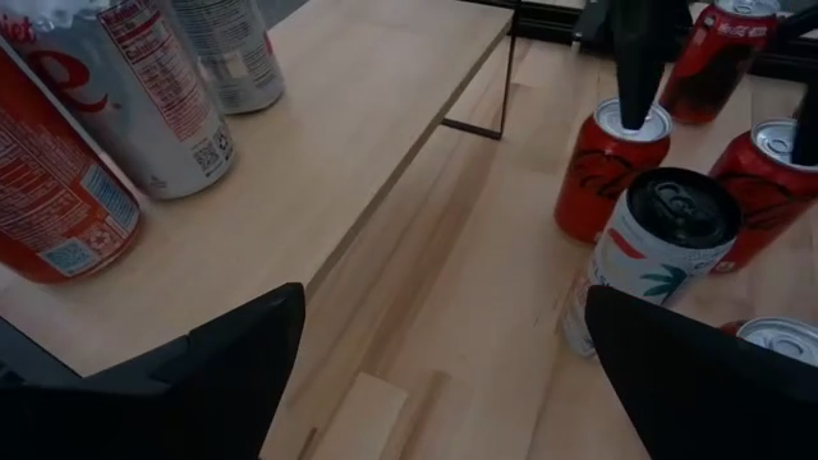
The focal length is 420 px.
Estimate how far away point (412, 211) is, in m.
0.425
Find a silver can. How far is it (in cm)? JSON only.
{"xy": [220, 23], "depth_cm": 23.8}
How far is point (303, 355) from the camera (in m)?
0.337
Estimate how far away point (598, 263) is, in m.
0.254
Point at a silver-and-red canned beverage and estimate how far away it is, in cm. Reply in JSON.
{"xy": [671, 229], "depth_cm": 20.8}
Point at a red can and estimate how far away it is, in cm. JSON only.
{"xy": [734, 26], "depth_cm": 39.3}
